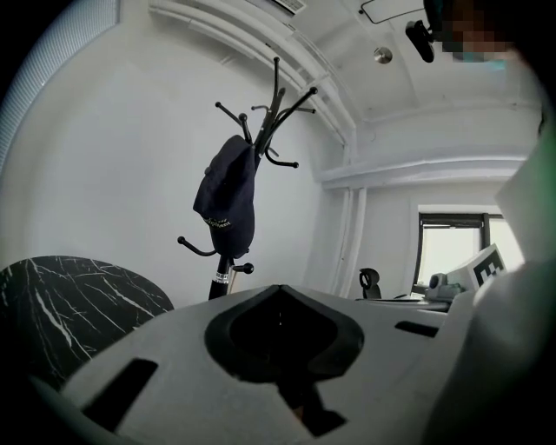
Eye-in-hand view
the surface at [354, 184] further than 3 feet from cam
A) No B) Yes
B)
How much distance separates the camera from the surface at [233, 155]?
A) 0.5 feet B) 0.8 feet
B)
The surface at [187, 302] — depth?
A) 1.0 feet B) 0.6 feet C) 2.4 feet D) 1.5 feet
C)
